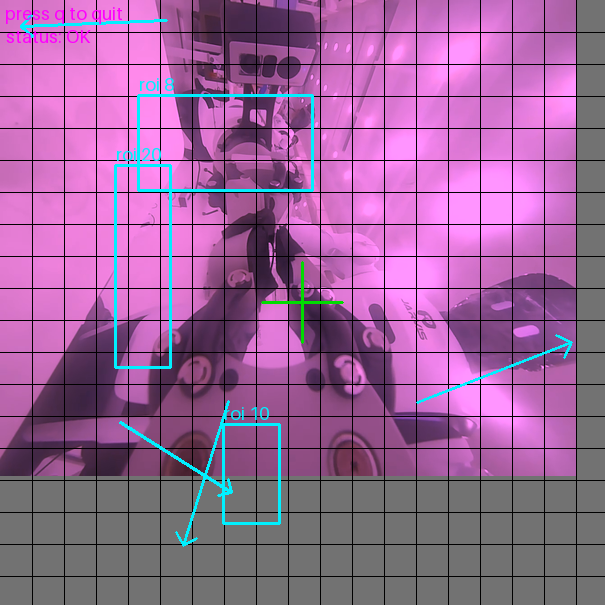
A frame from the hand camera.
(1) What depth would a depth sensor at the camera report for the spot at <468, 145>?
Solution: Maybe 11.0 feet.
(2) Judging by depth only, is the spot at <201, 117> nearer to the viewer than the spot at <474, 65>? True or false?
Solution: True
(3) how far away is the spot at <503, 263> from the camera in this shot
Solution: 9.9 feet or so.
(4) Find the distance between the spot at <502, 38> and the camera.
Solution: 9.7 feet from the camera.
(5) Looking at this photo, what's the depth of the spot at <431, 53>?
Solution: 12.5 feet, roughly.
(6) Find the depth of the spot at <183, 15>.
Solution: I'd estimate 6.6 feet.
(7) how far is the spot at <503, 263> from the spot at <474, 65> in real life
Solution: I'd say 10.5 feet.
